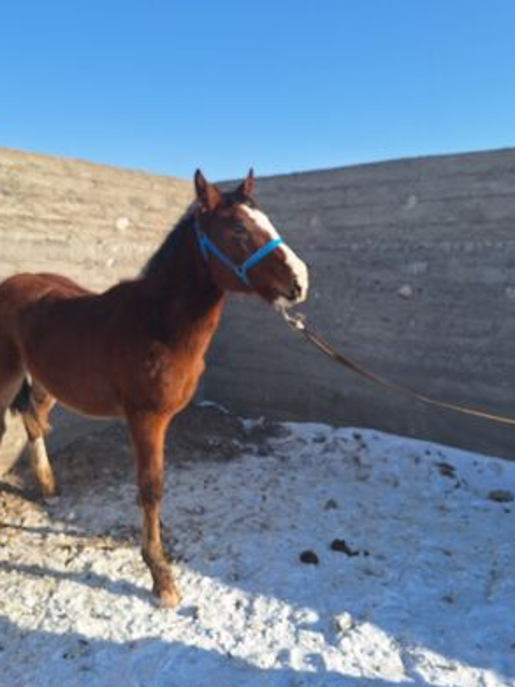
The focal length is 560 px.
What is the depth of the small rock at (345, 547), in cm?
381.6
